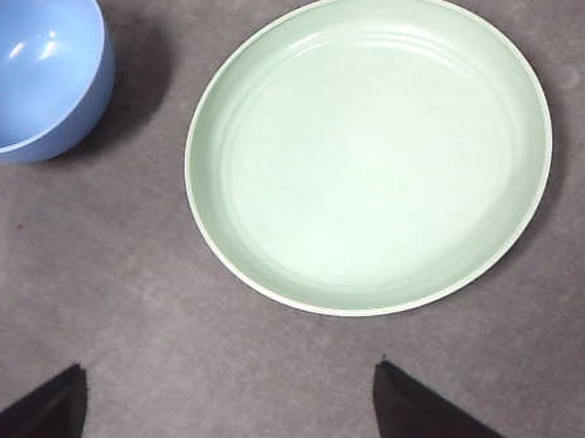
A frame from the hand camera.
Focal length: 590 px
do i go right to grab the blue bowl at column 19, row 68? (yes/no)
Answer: no
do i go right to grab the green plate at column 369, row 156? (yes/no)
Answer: yes
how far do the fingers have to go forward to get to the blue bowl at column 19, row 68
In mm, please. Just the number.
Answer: 343
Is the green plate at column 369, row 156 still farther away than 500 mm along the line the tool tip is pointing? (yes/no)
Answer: no
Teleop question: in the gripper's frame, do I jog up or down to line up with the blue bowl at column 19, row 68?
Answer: up
